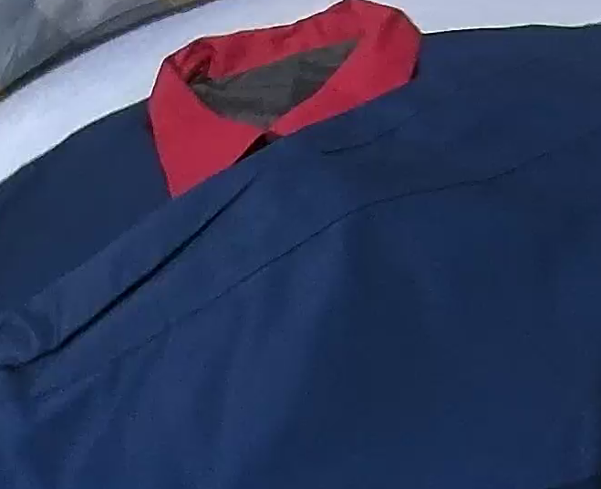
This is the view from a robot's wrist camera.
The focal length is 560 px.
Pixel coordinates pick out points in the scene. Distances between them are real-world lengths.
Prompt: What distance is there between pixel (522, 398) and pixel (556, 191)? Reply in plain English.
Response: I get 9.8 centimeters.

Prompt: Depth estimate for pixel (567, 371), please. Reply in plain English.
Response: It's about 15.4 centimeters away.

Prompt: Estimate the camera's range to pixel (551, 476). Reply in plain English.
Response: Maybe 14.0 centimeters.

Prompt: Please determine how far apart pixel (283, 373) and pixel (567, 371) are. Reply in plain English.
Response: roughly 9.1 centimeters

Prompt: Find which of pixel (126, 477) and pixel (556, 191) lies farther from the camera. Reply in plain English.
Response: Pixel (556, 191), I'd say.

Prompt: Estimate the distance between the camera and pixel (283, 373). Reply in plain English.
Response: Looks like 18.1 centimeters.

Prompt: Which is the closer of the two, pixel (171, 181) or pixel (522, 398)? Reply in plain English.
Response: That's pixel (522, 398).

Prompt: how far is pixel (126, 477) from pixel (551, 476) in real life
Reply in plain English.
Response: 14.2 centimeters

